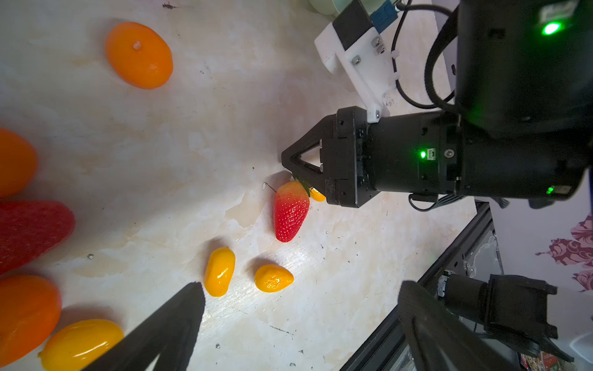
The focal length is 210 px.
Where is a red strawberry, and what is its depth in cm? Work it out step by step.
Pixel: (291, 202)
Edge pixels: (287, 241), (294, 181)
Apparent size = √((294 - 287)² + (241 - 181)²) = 60 px
True size ≈ 6.1 cm
Depth = focal length · true size / apparent size = 210 · 6.1 / 60 = 21.4 cm
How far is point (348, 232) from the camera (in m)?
0.285
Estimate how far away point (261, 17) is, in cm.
24.1
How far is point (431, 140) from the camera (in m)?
0.134
